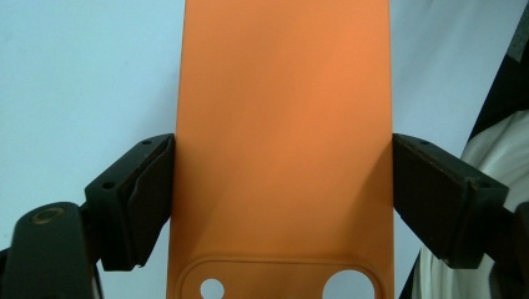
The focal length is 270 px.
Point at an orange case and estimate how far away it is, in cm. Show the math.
Position in the image: (281, 221)
Endpoints: (176, 149), (391, 149)
Apparent size = 391 - 176 = 215 px
Actual size ~ 6.9 cm
Distance from the camera = focal length * actual size / apparent size = 270 * 6.9 / 215 = 8.7 cm
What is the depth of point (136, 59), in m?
0.210
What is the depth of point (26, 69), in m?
0.208
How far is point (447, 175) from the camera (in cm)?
6.6
